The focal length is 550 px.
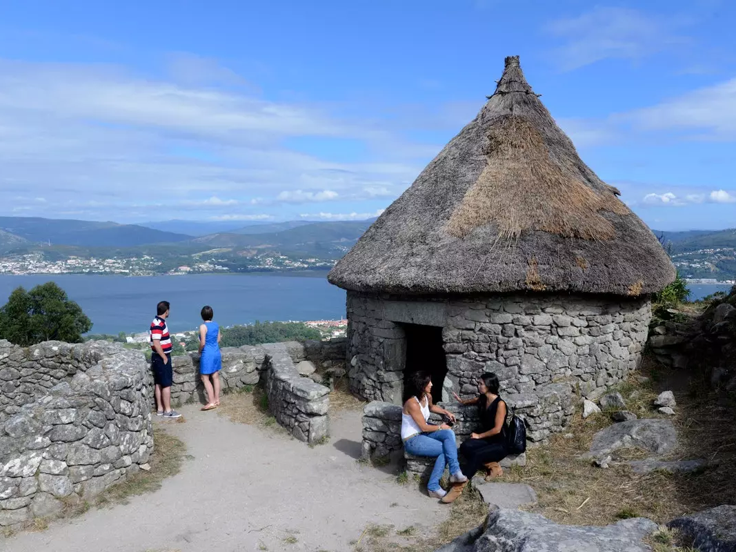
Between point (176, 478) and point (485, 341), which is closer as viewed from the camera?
point (176, 478)

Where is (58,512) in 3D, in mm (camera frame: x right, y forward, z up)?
(-3156, 5769, -2413)

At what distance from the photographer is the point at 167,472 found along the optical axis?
272 inches

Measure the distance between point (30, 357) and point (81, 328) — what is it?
12759mm

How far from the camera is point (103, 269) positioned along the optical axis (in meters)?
65.9

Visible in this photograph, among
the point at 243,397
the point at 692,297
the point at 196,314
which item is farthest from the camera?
the point at 196,314

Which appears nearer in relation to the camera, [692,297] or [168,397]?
[168,397]

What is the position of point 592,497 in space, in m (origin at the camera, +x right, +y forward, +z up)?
(2.37, 5.71, -2.33)

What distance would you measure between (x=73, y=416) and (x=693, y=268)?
83.9 feet

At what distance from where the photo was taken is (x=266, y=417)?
906cm

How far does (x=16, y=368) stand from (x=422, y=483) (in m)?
7.03

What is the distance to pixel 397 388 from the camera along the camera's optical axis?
372 inches

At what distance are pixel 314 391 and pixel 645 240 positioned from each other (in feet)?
20.3

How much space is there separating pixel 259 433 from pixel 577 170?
24.1 feet

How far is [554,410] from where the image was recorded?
24.2 feet

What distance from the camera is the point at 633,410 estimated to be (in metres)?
7.96

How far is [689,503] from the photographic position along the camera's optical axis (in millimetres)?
5154

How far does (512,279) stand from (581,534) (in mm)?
5158

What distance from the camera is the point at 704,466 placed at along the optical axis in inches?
226

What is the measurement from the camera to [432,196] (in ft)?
32.8

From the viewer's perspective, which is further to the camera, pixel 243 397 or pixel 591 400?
pixel 243 397

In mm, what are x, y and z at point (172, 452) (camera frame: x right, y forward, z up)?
(-2611, 7513, -2374)

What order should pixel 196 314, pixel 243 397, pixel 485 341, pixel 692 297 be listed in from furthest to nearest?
pixel 196 314 > pixel 692 297 > pixel 243 397 > pixel 485 341
